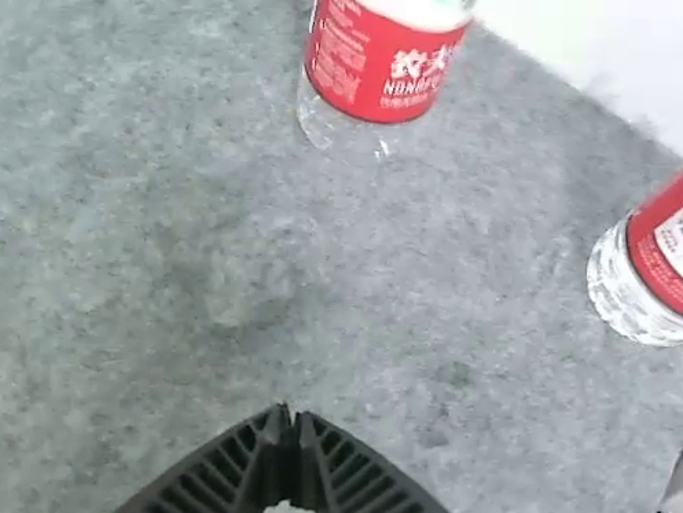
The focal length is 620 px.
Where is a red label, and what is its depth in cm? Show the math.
Location: (377, 69)
Edges: (308, 45), (443, 78)
Apparent size = √((443 - 308)² + (78 - 45)²) = 139 px
Physical size ≈ 5.6 cm
Depth = focal length · physical size / apparent size = 620 · 5.6 / 139 = 25.0 cm
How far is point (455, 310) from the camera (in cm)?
26.9
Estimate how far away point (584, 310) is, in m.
0.28
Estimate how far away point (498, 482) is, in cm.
24.5
